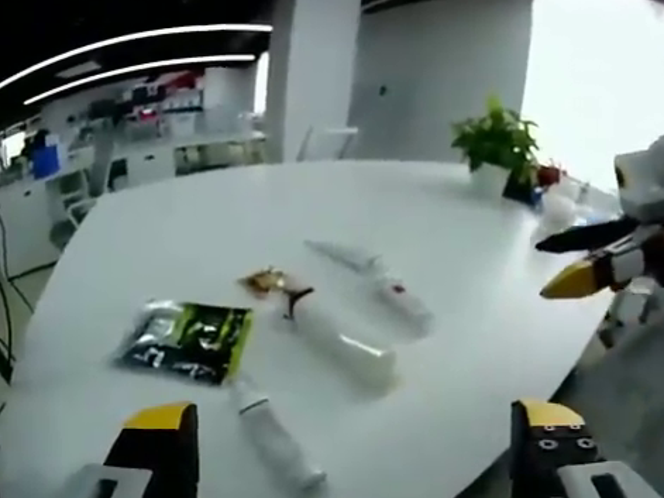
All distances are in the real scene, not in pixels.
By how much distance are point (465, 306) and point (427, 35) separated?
3169mm

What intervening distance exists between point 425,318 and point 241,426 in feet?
0.80

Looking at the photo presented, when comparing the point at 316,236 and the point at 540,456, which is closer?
the point at 540,456

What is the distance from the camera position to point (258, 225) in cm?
61.4

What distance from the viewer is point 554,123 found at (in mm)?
1727

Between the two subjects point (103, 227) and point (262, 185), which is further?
point (262, 185)

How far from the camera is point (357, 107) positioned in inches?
136.89

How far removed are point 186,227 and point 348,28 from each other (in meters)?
2.90

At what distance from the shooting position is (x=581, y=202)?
1235 millimetres

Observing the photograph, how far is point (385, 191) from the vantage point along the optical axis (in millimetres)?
907

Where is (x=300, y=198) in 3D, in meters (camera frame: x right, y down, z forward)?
(-0.082, -0.136, 0.786)

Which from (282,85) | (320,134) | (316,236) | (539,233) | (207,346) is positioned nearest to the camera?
(207,346)

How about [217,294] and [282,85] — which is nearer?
[217,294]

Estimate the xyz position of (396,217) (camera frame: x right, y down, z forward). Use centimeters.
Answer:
(15.4, -7.5, 69.9)

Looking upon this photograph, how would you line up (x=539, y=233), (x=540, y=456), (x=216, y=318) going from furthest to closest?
1. (x=539, y=233)
2. (x=216, y=318)
3. (x=540, y=456)

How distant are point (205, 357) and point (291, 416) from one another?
0.12 meters

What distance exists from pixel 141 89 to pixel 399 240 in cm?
527.5

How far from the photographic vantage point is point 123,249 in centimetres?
49.8

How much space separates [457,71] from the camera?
230.9 cm

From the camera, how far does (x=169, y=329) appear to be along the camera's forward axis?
31.6cm

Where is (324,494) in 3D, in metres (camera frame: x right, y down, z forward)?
(-0.008, 0.184, 0.169)

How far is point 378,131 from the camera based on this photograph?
3333 mm

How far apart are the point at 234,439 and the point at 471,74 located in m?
3.01
